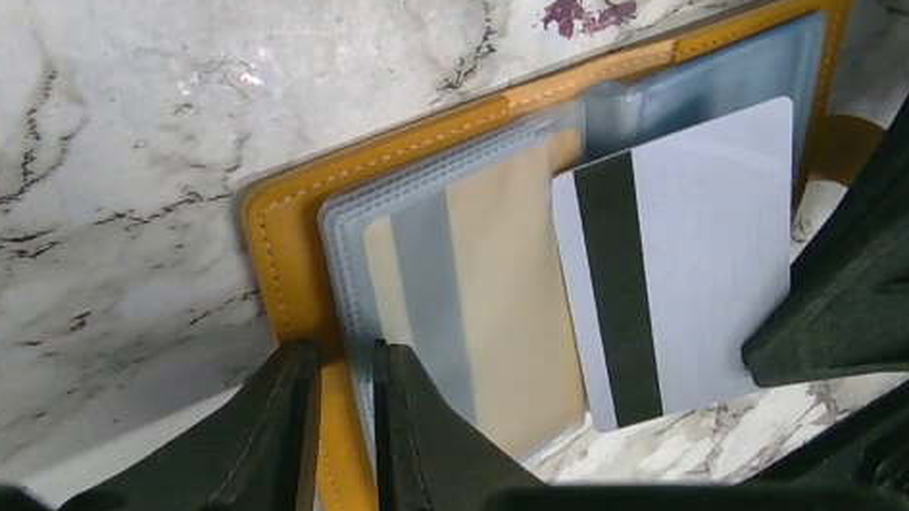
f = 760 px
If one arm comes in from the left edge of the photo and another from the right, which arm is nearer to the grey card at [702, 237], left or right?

right

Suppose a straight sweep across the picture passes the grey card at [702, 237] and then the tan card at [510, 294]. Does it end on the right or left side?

left

